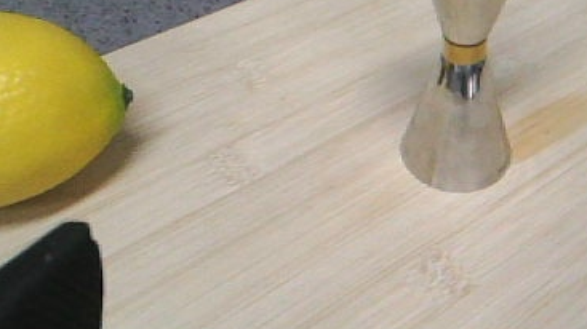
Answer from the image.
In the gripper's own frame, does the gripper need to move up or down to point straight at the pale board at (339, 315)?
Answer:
Down
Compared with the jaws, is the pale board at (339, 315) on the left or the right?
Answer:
left
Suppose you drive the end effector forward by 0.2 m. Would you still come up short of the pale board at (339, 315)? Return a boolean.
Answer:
False
